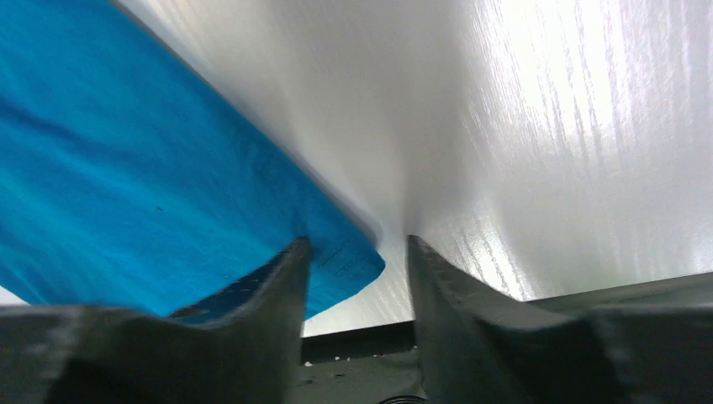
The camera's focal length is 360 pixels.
How far does point (191, 155) lie from the point of view of this shot in m? Format: JSON Answer: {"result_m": 0.144}
Please give distance of point (271, 93) from point (27, 195). Report lengths in m. Format: JSON Answer: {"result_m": 0.136}
What's the spatial distance between point (13, 285) and point (251, 188) in m? Format: JSON Answer: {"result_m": 0.198}
i need the depth for point (280, 315)
Report lengths in m. Format: JSON Answer: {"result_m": 0.092}
I want to know how far point (280, 315) is from point (73, 140). Report lengths in m. Format: JSON Answer: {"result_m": 0.129}
I need to know: is point (27, 195) nearer the camera than point (271, 93) is? Format: JSON Answer: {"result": false}
What's the z-distance of point (251, 188) from the camera in m? Format: JSON Answer: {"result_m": 0.148}
